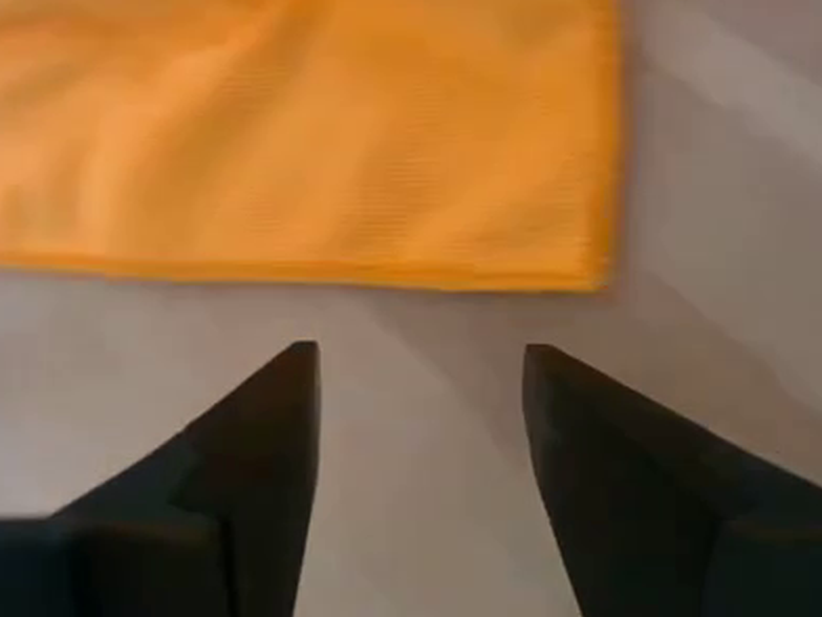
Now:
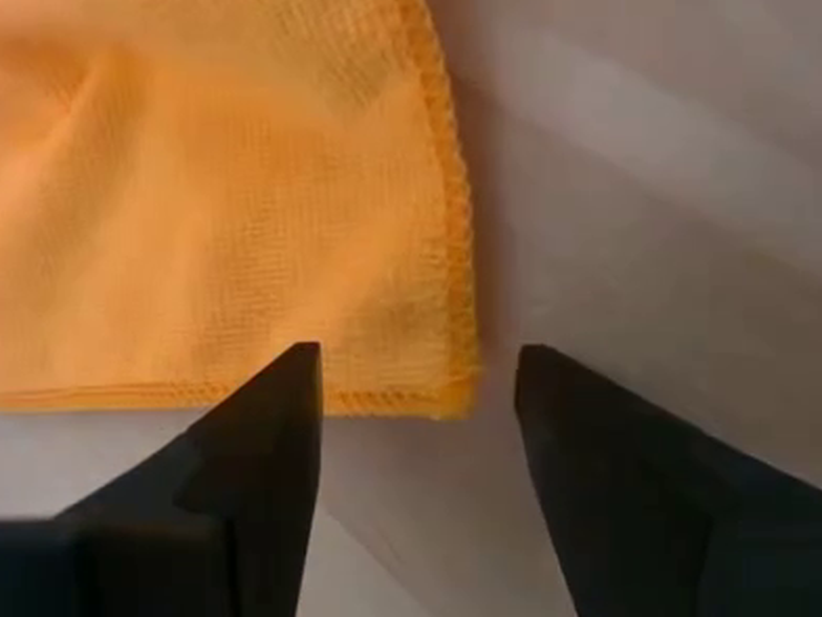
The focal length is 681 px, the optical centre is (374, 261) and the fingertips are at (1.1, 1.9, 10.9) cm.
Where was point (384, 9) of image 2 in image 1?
out of view
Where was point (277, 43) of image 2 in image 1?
out of view
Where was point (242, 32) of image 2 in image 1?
out of view
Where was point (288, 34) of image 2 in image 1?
out of view
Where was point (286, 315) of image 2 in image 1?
[437, 217]
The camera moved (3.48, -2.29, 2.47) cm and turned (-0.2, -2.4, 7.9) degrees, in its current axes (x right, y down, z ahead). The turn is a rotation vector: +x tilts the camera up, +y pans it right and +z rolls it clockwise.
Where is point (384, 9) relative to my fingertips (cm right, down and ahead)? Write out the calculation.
Match in image 1: out of view, so can't triangulate
Depth by eye ≈ 10.5 cm
Right of the camera = (x − centre x) × depth / focal length = (384 − 374) × 10.5 / 681 = 0.2 cm
Down from the camera = (y − centre y) × depth / focal length = (9 − 261) × 10.5 / 681 = -3.9 cm
From the fingertips = (right, down, depth) − fingertips = (0.2, -3.9, 10.5) − (1.1, 1.9, 10.9) = (-0.9, -5.8, -0.4) cm
Is that point where the fingertips would close? no
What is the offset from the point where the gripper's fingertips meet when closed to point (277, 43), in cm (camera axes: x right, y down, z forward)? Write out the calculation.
Match in image 1: out of view, so can't triangulate
Depth by eye ≈ 11.3 cm
Right of the camera = (x − centre x) × depth / focal length = (277 − 374) × 11.3 / 681 = -1.6 cm
Down from the camera = (y − centre y) × depth / focal length = (43 − 261) × 11.3 / 681 = -3.6 cm
From the fingertips = (right, down, depth) − fingertips = (-1.6, -3.6, 11.3) − (1.1, 1.9, 10.9) = (-2.7, -5.5, 0.4) cm
Is that point where the fingertips would close? no
